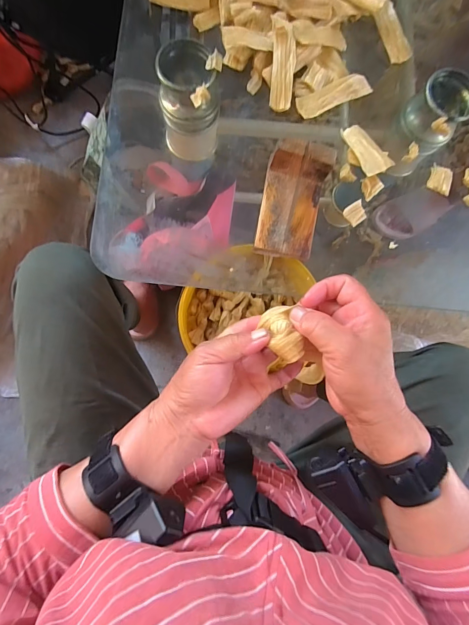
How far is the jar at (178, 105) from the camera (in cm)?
46.1
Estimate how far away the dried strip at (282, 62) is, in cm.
39.3
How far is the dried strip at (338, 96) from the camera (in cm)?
40.2
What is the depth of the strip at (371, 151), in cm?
39.6
